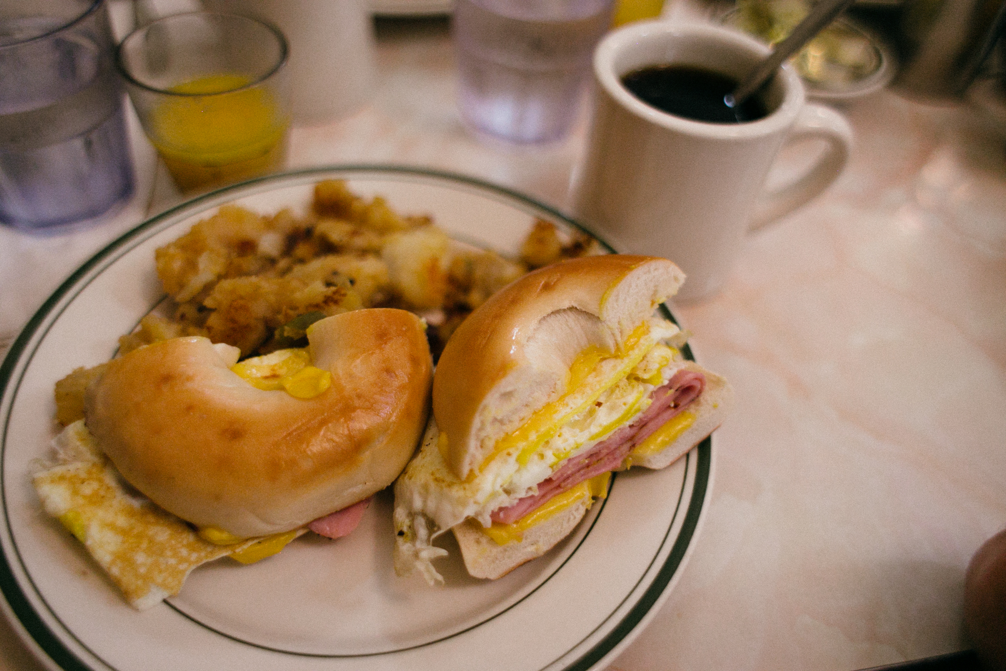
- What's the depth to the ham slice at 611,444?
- 22.7 cm
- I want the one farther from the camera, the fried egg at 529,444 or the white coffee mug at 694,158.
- the white coffee mug
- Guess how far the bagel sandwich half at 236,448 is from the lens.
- 20.2 cm
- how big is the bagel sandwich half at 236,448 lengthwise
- 11.7 cm
